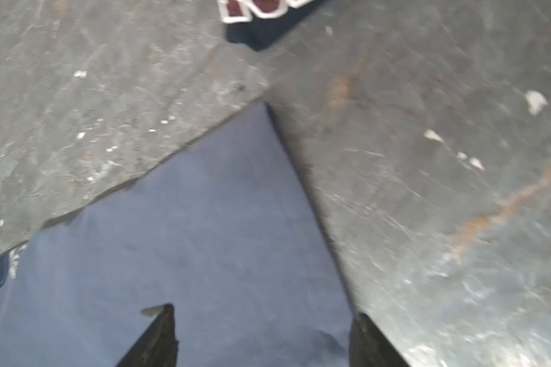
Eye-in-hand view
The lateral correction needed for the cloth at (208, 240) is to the left.
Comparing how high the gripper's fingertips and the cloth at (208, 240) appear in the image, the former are lower.
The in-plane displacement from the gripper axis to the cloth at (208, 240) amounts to 0.038 m left and 0.061 m down.
